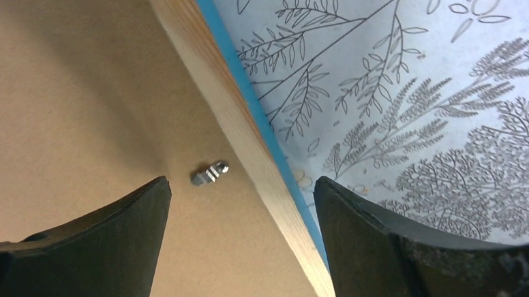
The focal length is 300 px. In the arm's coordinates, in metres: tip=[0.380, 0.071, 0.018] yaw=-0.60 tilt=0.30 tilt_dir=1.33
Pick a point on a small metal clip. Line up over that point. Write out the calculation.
Small metal clip: at (204, 177)
Spot straight below the gripper: (242, 175)
Offset right in the picture ≈ -0.019 m
Offset up in the picture ≈ -0.001 m
Picture right, in the arm's axes = (cos(yaw), sin(yaw)) = (cos(-0.60), sin(-0.60)) = (0.825, -0.565)
Picture up, in the arm's axes = (-sin(yaw), cos(yaw)) = (0.565, 0.825)
Move = offset right · picture right + offset up · picture up = -0.019 · (0.825, -0.565) + (-0.001) · (0.565, 0.825) = (-0.016, 0.010) m
Goal = tip + move = (0.380, 0.071) + (-0.016, 0.010) = (0.364, 0.081) m
Length of the move = √((-0.016)² + 0.010²) = 0.019 m
Lined up before the move (within 0.02 m)? 0.019 < 0.02, so yes
